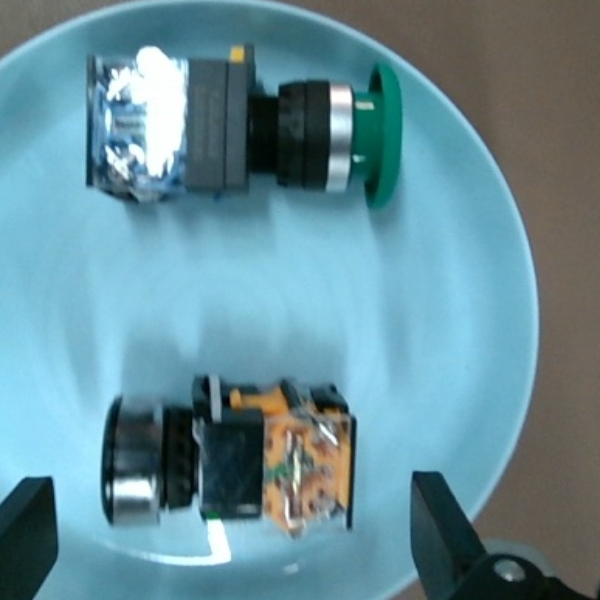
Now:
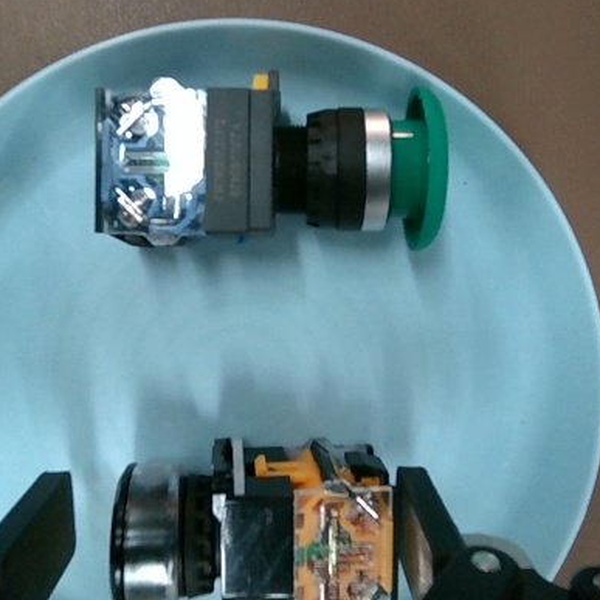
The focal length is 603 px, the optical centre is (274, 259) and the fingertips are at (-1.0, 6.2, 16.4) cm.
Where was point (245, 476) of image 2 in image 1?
[221, 406]
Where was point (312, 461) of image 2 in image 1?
[281, 395]
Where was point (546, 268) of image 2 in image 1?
[489, 231]
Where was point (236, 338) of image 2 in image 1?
[213, 287]
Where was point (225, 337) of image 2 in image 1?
[203, 285]
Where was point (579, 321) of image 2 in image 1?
[517, 279]
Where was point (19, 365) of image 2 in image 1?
[16, 307]
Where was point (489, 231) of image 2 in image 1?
[440, 196]
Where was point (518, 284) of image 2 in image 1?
[465, 244]
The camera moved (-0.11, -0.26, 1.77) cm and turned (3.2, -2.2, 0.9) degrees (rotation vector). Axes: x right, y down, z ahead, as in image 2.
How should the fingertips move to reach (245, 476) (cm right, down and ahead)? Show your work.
In image 1: (221, 406)
Lens distortion: small
Without the rotation = (221, 406) rotated by (-3.2, 2.2, -0.9) degrees = (246, 442)
Shift in y = 442 − 476 = -34 px
Pixels from centre = 442 − 259 = 183 px
Depth = (focal length × move down − pixels from centre × move ahead) ÷ shift = (603 × (-0.26) − 183 × 1.77) ÷ (-34) = (-156.78 − 323.91) ÷ (-34) = -480.69 ÷ (-34) = 14.1 cm
Right of the camera = (x − centre x) × depth ÷ focal length = (245 − 274) × 14.1 ÷ 603 = -0.7 cm
Down from the camera = (y − centre y) × depth ÷ focal length = (476 − 259) × 14.1 ÷ 603 = 5.1 cm
Offset = (right, down, depth) − fingertips = (-0.7, 5.1, 14.1) − (-1.0, 6.2, 16.4) = (0.3, -1.1, -2.3) cm
Is that point where the fingertips would close? maybe
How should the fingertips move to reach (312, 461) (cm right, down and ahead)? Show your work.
In image 1: (281, 395)
Lens distortion: small
Without the rotation = (281, 395) rotated by (-3.2, 2.2, -0.9) degrees = (307, 431)
Shift in y = 431 − 461 = -30 px
Pixels from centre = 431 − 259 = 172 px
Depth = (focal length × move down − pixels from centre × move ahead) ÷ shift = (603 × (-0.26) − 172 × 1.77) ÷ (-30) = (-156.78 − 304.44) ÷ (-30) = -461.22 ÷ (-30) = 15.4 cm
Right of the camera = (x − centre x) × depth ÷ focal length = (312 − 274) × 15.4 ÷ 603 = 1.0 cm
Down from the camera = (y − centre y) × depth ÷ focal length = (461 − 259) × 15.4 ÷ 603 = 5.2 cm
Offset = (right, down, depth) − fingertips = (1.0, 5.2, 15.4) − (-1.0, 6.2, 16.4) = (2.0, -1.0, -1.0) cm
Is that point where the fingertips would close? maybe
